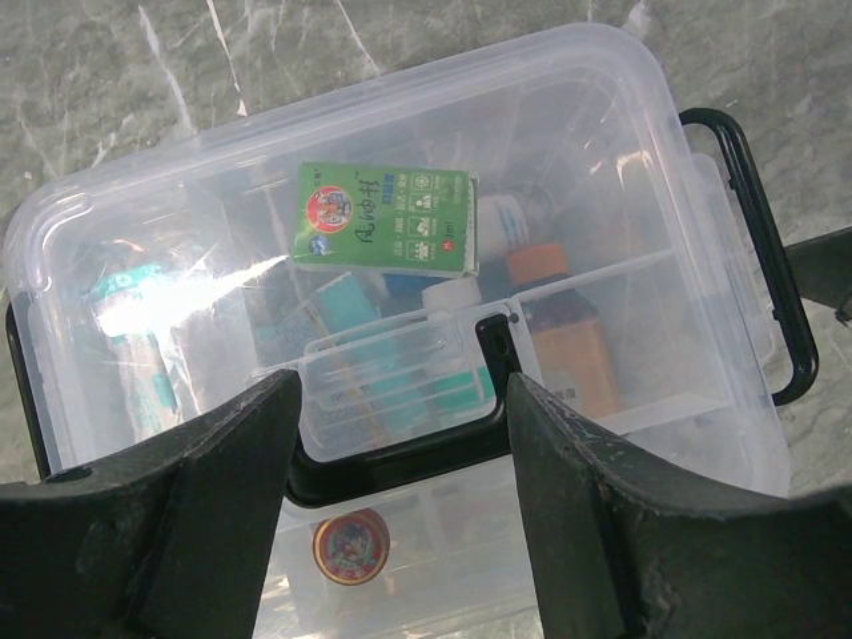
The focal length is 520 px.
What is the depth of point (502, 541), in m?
0.281
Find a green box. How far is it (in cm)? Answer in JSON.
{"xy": [382, 218], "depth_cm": 16.5}
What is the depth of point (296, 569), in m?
0.285
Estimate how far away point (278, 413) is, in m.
0.129
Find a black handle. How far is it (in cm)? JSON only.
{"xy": [788, 309], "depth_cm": 16.9}
